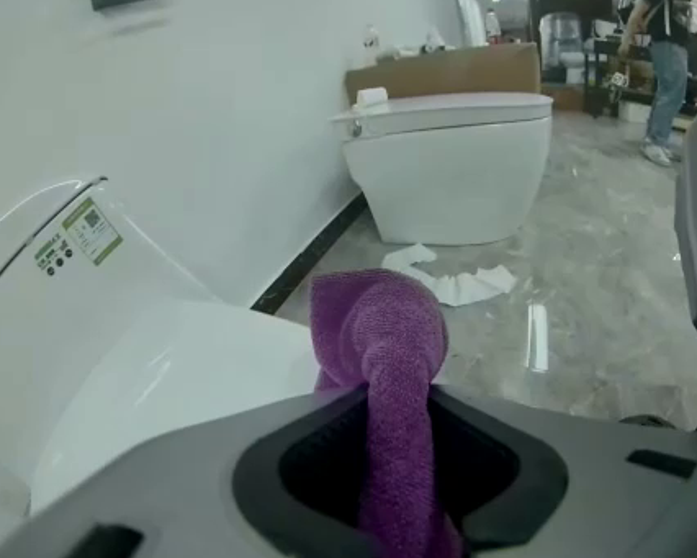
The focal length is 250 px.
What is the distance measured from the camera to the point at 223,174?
2.121 ft

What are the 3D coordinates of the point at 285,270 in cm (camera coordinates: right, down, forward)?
(-22.5, -2.8, 88.5)

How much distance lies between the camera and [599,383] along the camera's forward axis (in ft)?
1.17

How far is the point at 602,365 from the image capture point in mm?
375

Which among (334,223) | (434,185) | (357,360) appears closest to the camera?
(357,360)

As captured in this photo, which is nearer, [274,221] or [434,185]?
[434,185]

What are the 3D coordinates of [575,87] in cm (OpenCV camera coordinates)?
(264.4, -234.3, 172.4)

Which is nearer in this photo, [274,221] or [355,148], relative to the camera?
[355,148]

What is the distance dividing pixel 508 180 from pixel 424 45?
660 millimetres

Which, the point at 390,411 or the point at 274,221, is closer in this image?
the point at 390,411

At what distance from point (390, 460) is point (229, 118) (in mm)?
829

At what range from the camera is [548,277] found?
595 mm

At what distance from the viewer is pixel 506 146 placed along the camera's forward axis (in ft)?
1.71

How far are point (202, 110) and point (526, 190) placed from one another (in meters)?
0.97

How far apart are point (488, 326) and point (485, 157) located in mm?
460

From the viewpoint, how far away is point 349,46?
893 millimetres

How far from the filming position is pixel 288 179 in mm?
832

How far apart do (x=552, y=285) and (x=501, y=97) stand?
0.59 metres

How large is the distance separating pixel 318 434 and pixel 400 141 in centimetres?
72.3

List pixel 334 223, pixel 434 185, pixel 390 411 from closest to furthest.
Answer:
pixel 390 411 → pixel 434 185 → pixel 334 223

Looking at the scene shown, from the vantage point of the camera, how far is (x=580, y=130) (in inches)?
54.23

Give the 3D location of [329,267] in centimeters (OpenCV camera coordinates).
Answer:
(-7.3, -4.4, 95.7)

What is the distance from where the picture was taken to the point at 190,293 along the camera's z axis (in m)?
0.33
